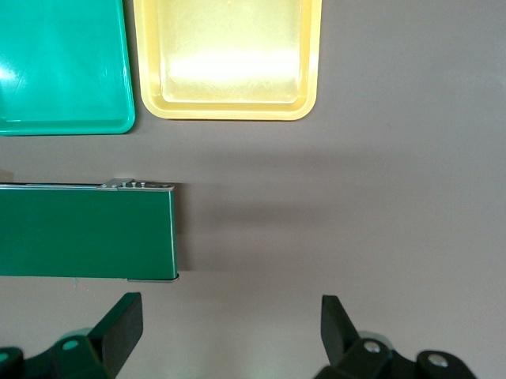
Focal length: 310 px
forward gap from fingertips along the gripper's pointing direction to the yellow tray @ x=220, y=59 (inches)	13.2
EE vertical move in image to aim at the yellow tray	up
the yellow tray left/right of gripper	left
